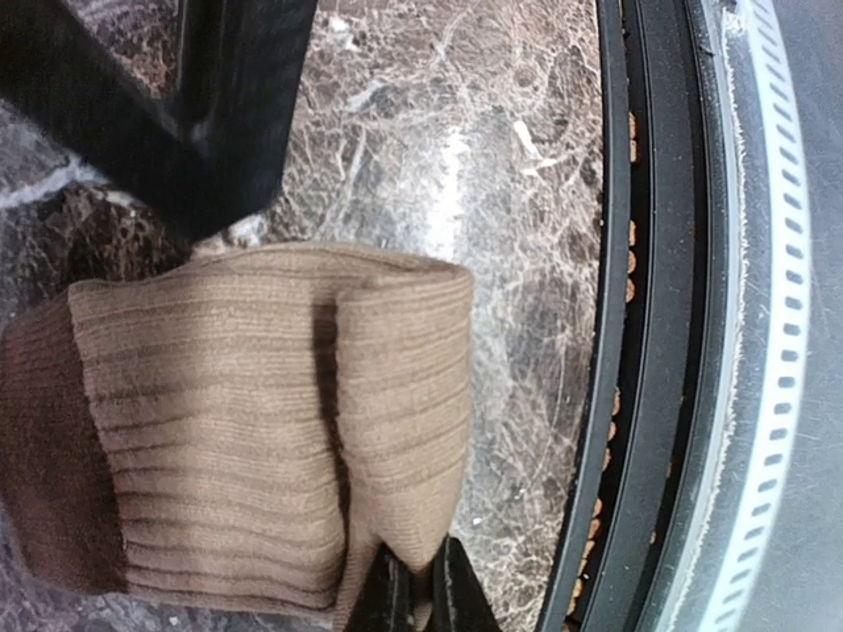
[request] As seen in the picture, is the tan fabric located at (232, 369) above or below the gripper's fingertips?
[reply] above
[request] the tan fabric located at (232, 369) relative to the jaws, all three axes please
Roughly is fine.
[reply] left 3 centimetres / up 4 centimetres / forward 1 centimetre
